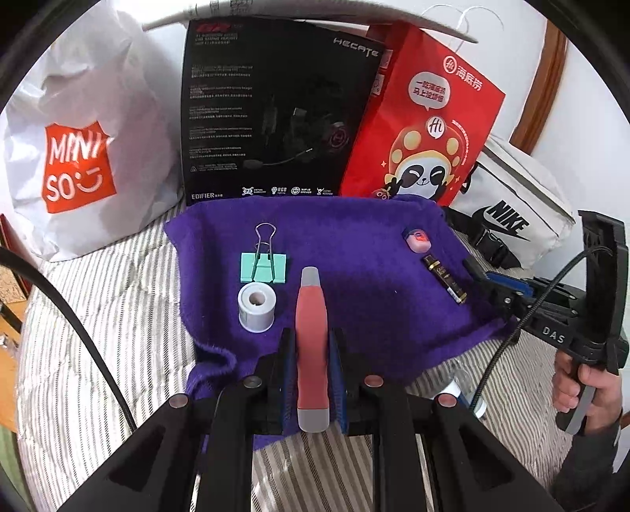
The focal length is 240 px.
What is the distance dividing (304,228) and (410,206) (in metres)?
0.161

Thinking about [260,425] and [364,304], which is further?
[364,304]

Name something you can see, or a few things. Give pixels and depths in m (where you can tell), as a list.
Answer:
- brown bar (444, 279): 0.267 m
- red panda bag (425, 129): 0.255 m
- pink tin (418, 240): 0.290 m
- black Hecate box (271, 114): 0.215 m
- Miniso bag (78, 158)
- purple towel (354, 244): 0.281 m

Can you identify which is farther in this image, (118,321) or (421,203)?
(421,203)

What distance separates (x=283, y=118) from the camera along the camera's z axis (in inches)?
8.76

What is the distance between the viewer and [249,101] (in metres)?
0.196

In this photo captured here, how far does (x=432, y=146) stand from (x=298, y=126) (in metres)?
0.189

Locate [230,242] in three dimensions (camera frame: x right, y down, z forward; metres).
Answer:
(-0.082, -0.031, 0.234)

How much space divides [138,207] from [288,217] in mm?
171

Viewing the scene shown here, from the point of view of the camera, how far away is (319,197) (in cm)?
27.1

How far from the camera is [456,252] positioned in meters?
0.292

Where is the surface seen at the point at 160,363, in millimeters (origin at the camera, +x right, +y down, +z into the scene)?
(-120, 72, 156)

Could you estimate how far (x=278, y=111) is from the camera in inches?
8.45

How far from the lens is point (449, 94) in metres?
0.214

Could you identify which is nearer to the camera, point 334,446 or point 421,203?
point 334,446

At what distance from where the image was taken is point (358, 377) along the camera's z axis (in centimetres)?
7.9

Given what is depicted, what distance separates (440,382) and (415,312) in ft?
0.257

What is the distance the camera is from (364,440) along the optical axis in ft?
0.496
